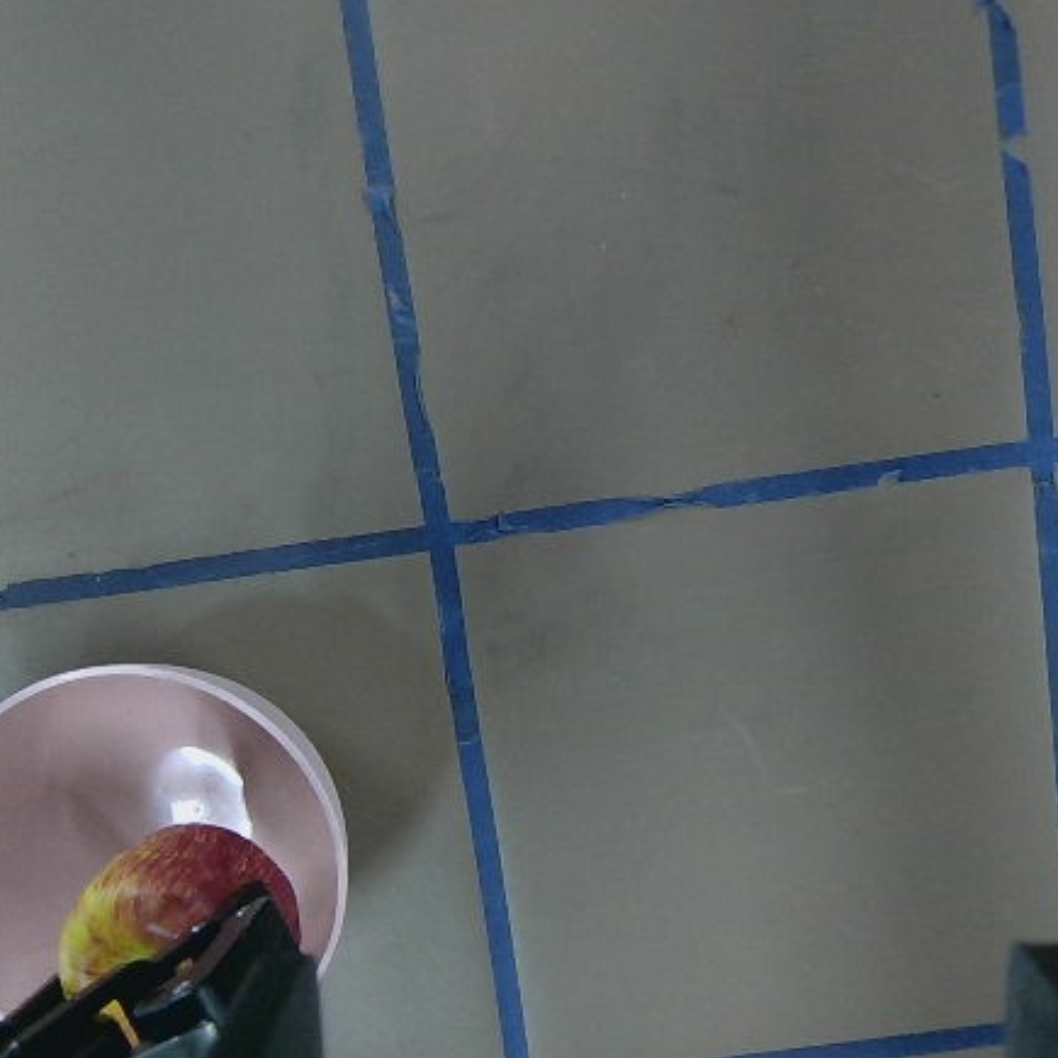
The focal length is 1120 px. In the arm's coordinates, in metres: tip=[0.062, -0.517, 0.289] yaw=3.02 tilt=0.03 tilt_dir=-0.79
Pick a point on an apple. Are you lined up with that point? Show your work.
Apple: at (164, 886)
Spot straight below the gripper: (623, 661)
Gap right in the picture ≈ -0.157 m
Gap up in the picture ≈ -0.062 m
Picture right, in the arm's axes = (cos(yaw), sin(yaw)) = (cos(3.02), sin(3.02)) = (-0.993, 0.121)
Picture up, in the arm's axes = (-sin(yaw), cos(yaw)) = (-0.121, -0.993)
Move = gap right × picture right + gap up × picture up = -0.157 × (-0.993, 0.121) + (-0.062) × (-0.121, -0.993) = (0.163, 0.043) m
Goal = tip + move = (0.062, -0.517) + (0.163, 0.043) = (0.225, -0.474) m
Distance to move = √(0.163² + 0.043²) = 0.169 m
Lined up (within 0.02 m)? 0.169 ≥ 0.02, so no
